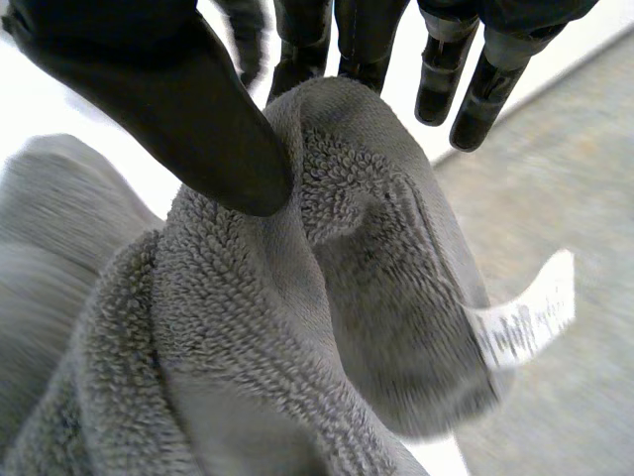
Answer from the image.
In this image, which is closer: the spot at (x=519, y=439) or the spot at (x=508, y=249)?
The spot at (x=519, y=439)
Report the depth value at the spot at (x=610, y=170). Roughly is fine. Write numbers in words.
Twenty-four inches
In this picture, how far from the camera is the spot at (x=456, y=195)? Roughly is fine. Write numbers in words.
Thirty inches
The spot at (x=505, y=258) is how far from the camera? Roughly is fine. Write numbers in words.
Twenty-five inches
Can you estimate how far the spot at (x=529, y=221) is from the spot at (x=456, y=195)? Roughly is fine. Write numbers in words.
Six inches
From the camera, how far is the spot at (x=544, y=148)? Roughly is fine. Write numbers in words.
Twenty-eight inches
